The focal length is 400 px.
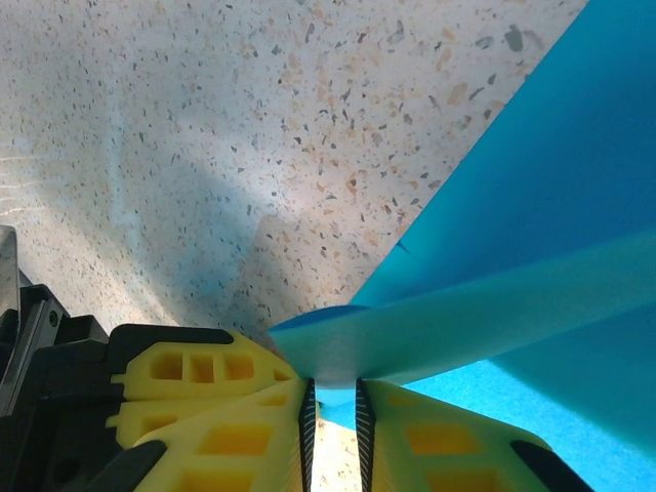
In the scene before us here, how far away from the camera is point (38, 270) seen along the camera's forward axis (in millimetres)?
341

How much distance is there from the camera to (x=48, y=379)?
0.116 meters

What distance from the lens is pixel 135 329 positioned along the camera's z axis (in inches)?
5.33

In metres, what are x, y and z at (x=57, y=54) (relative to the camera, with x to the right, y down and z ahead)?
(-0.144, -0.104, 0.210)

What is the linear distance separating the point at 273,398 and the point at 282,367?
0.214 ft

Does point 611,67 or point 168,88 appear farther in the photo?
point 168,88

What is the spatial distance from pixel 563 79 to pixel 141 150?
16.9cm

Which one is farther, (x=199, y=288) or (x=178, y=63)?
(x=199, y=288)

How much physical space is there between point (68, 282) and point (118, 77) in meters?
0.188

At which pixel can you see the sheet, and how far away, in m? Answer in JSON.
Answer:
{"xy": [533, 205], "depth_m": 0.085}

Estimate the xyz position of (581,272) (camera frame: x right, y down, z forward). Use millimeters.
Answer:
(49, 4, 78)

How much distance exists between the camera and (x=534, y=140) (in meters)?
0.083

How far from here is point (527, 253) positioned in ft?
0.286

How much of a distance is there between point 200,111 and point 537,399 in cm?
14.2

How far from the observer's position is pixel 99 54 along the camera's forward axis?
184 millimetres

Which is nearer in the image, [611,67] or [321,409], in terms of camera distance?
[611,67]

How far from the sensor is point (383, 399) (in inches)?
3.04

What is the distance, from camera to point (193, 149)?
158 mm
